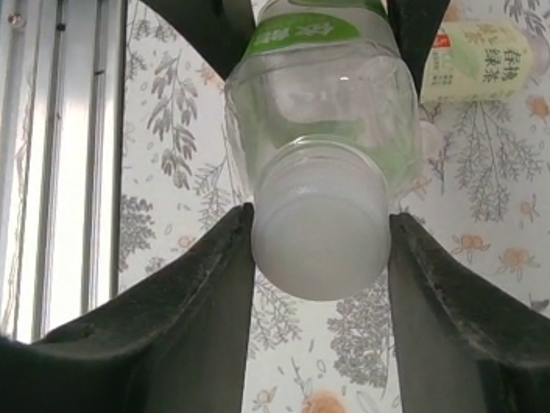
If a gradient fades the image to black at its top edge, which of the yellow-label bottle at column 483, row 61 or the white cap at column 320, row 225 would be dimmed more?

The yellow-label bottle

For a vector drawn from the white cap at column 320, row 225 to the yellow-label bottle at column 483, row 61 in image coordinates, does its horizontal component point left or right?

Right

To lose sight of the yellow-label bottle at column 483, row 61 as quickly as possible by panning, which way should the camera go, left or right?

Left

